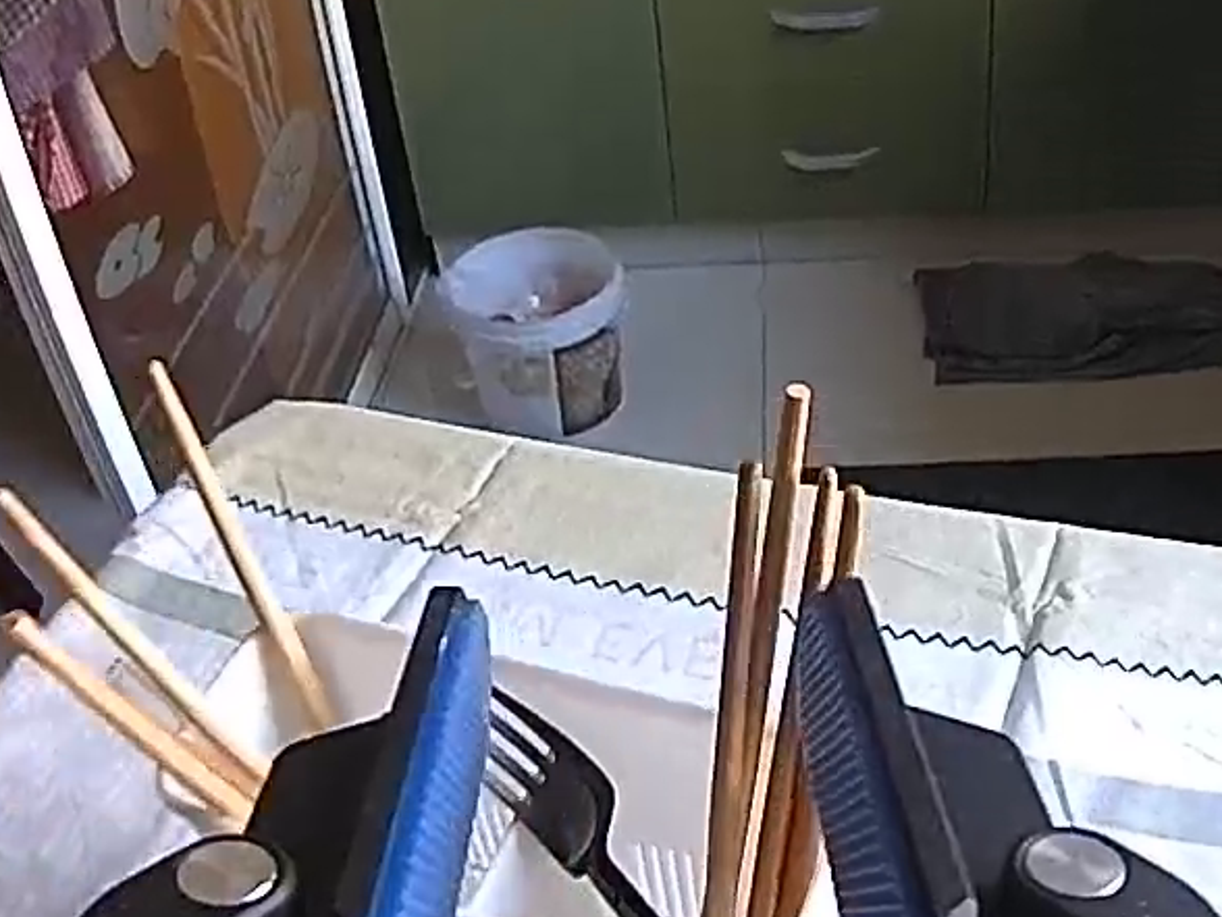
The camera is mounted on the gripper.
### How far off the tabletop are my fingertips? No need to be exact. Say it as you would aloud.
twenty-six centimetres

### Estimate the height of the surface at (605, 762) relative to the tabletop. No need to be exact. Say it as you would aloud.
thirteen centimetres

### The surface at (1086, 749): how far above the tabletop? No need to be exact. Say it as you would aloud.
zero centimetres

